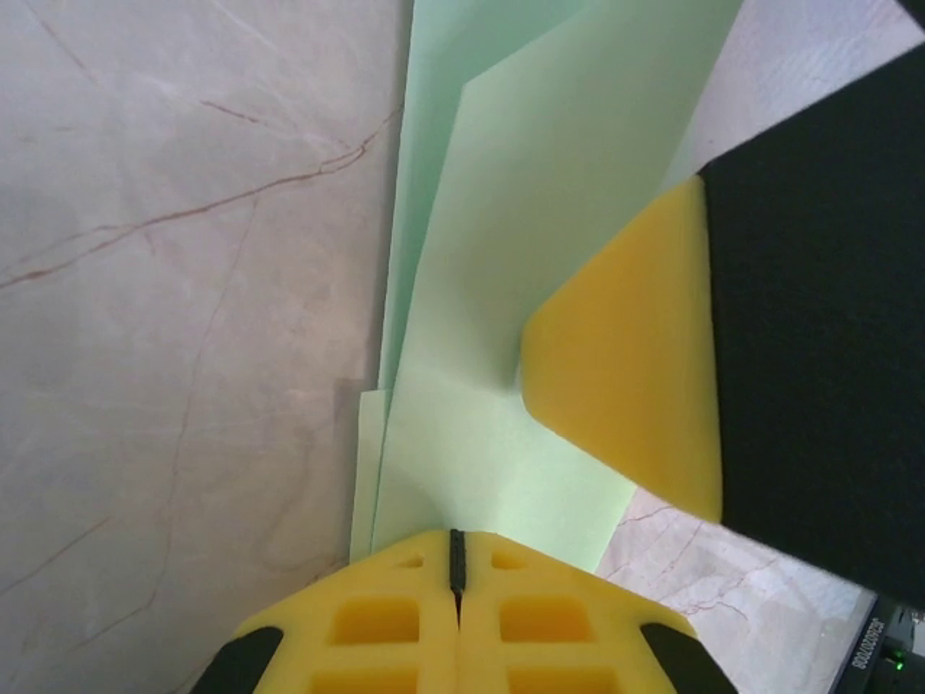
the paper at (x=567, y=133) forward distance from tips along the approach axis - 4.6 cm.
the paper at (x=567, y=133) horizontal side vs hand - Right.
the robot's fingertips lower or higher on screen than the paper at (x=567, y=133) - Lower.
